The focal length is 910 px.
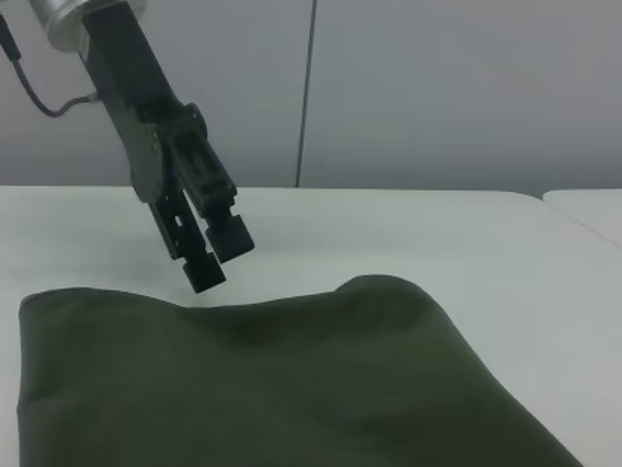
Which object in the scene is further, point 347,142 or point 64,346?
point 347,142

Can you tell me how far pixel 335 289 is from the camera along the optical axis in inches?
23.20

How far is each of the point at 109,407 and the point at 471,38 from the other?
1.852ft

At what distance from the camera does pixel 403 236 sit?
2.304 ft

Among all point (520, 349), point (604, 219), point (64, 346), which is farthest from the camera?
point (604, 219)

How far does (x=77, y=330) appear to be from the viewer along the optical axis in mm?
462

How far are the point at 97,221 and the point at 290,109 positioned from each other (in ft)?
0.78

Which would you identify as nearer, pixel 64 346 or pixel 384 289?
pixel 64 346

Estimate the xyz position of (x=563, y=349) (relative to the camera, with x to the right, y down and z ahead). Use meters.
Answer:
(0.145, 0.067, 0.536)

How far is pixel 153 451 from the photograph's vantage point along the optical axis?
0.38 metres

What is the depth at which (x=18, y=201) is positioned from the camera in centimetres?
69.3

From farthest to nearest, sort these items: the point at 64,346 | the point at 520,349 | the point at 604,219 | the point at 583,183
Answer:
1. the point at 583,183
2. the point at 604,219
3. the point at 520,349
4. the point at 64,346

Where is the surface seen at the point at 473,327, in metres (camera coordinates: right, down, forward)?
(0.097, 0.056, 0.555)

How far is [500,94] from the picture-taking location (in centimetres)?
87.5

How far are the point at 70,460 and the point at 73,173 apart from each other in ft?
1.57

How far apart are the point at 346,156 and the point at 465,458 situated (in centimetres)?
49.1

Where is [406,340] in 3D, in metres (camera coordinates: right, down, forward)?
(0.053, 0.059, 0.504)

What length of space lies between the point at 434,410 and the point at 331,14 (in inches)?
18.36

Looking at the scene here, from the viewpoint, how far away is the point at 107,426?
38.9 cm

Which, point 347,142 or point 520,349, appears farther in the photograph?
point 347,142

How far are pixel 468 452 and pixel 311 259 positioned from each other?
0.25 metres

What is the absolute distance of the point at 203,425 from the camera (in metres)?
0.40

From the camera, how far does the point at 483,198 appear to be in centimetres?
81.8
